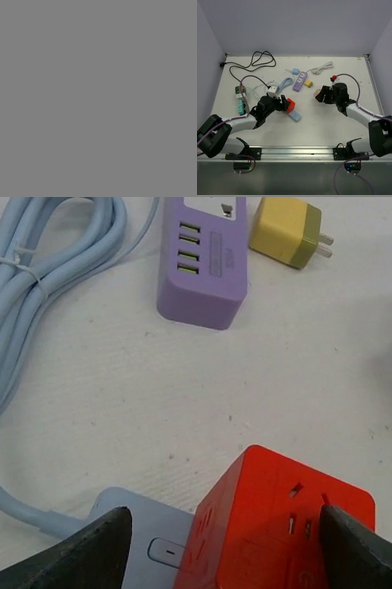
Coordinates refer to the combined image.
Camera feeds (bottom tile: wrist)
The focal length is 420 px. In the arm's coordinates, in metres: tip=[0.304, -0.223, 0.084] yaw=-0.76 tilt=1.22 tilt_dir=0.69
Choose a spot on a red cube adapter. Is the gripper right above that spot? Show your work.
Red cube adapter: at (270, 559)
Spot straight below the gripper: (226, 513)
Gap right in the picture ~ 0.012 m
Gap up in the picture ~ -0.017 m
Picture right, in the arm's axes = (cos(yaw), sin(yaw)) = (cos(-0.76), sin(-0.76)) = (0.725, -0.689)
Picture up, in the arm's axes = (-sin(yaw), cos(yaw)) = (0.689, 0.725)
Move = gap right * picture right + gap up * picture up = 0.012 * (0.725, -0.689) + (-0.017) * (0.689, 0.725) = (-0.003, -0.021) m
Goal = tip + move = (0.304, -0.223) + (-0.003, -0.021) = (0.301, -0.244) m
Distance to move = sqrt((-0.003)**2 + (-0.021)**2) = 0.021 m
Lined up (within 0.02 m)? 0.021 >= 0.02, so no
